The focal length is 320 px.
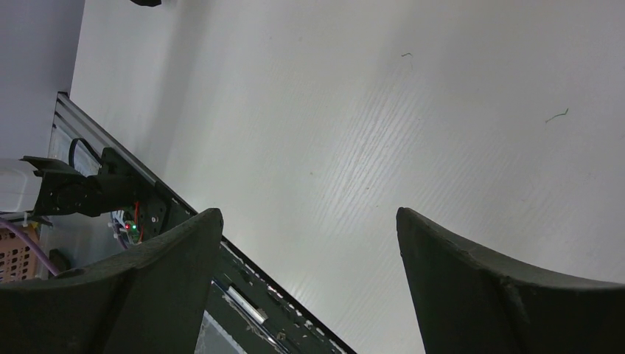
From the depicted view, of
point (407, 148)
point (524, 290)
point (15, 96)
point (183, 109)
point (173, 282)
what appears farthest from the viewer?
point (15, 96)

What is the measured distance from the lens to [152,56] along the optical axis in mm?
495

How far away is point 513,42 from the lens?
262mm

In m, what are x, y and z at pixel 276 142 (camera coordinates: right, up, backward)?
(-0.043, 0.043, -0.391)

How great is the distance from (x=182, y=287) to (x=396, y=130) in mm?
261

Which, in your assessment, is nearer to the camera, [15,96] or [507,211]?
[507,211]

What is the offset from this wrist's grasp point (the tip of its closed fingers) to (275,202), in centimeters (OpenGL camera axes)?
(-4.3, -1.4, -25.1)

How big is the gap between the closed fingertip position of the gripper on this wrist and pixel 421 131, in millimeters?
199

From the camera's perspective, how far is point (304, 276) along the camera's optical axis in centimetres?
38.8

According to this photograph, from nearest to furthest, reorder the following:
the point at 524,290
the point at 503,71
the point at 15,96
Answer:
the point at 524,290 → the point at 503,71 → the point at 15,96

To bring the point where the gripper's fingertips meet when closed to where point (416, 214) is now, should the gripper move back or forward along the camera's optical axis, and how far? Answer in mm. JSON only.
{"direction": "back", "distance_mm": 18}

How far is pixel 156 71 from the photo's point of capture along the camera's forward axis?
1.622ft

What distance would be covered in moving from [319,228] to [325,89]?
15.7 centimetres

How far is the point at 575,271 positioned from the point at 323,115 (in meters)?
0.267

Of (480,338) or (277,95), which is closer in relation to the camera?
(480,338)

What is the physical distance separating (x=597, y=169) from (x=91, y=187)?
1.928 feet

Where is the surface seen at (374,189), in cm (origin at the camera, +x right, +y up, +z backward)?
(6.7, -1.2, -33.3)

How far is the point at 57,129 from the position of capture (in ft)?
2.223

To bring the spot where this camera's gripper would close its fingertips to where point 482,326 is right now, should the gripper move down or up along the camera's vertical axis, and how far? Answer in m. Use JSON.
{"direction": "down", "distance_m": 0.019}

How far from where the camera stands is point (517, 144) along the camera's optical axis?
0.267 m

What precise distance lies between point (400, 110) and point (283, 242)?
0.210 meters

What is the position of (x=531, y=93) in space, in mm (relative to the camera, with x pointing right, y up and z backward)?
(181, 70, -259)

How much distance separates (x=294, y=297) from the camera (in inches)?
15.70

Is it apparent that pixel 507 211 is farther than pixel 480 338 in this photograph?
Yes

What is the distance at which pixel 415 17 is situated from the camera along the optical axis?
29.8 cm

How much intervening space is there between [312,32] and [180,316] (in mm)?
329

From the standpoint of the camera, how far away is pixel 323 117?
35.6 centimetres
